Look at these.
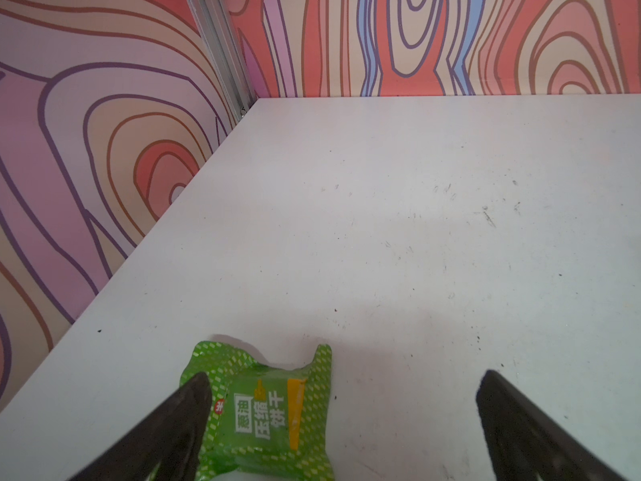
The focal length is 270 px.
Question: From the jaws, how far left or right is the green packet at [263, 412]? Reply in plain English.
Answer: 1.5 inches to the left, more or less.

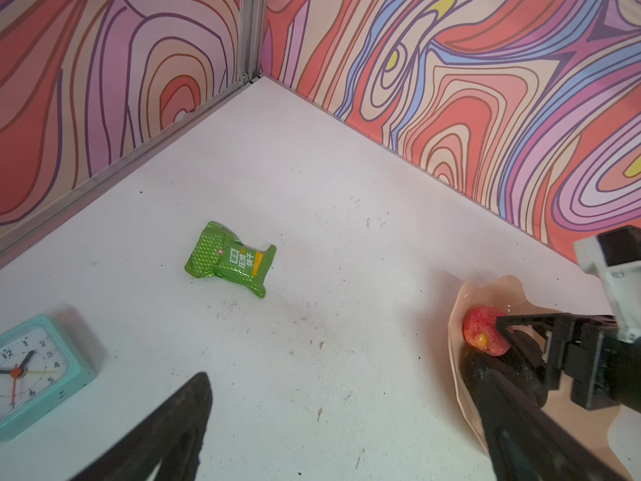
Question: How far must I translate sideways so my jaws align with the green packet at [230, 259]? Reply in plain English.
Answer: 4.9 inches to the left or so.

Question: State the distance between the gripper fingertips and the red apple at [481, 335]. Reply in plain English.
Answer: I'd put it at 12.8 inches.

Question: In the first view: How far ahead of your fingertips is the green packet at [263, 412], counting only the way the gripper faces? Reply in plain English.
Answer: I'd say 1.0 inches.

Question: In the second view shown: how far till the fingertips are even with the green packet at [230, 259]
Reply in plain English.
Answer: 8.1 inches ahead.

